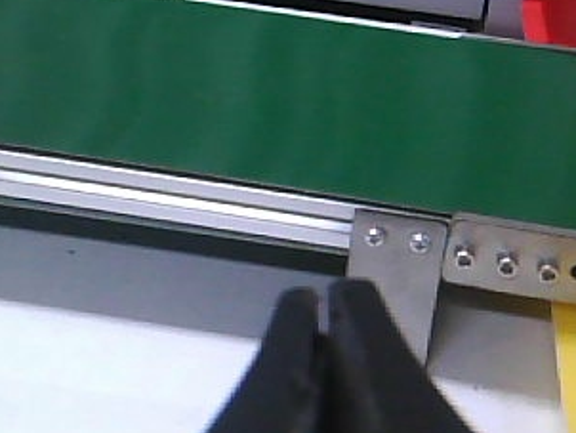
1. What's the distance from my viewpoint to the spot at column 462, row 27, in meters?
Looks like 0.635 meters.
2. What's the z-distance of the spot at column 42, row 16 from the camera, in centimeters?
43.3 centimeters from the camera.
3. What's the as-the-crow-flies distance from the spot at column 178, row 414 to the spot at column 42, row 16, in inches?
Looks like 7.9 inches.
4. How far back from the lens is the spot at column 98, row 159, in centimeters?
33.8 centimeters or so.
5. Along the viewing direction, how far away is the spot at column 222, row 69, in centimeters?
Looks like 40.1 centimeters.
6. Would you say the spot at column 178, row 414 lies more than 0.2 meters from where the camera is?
yep
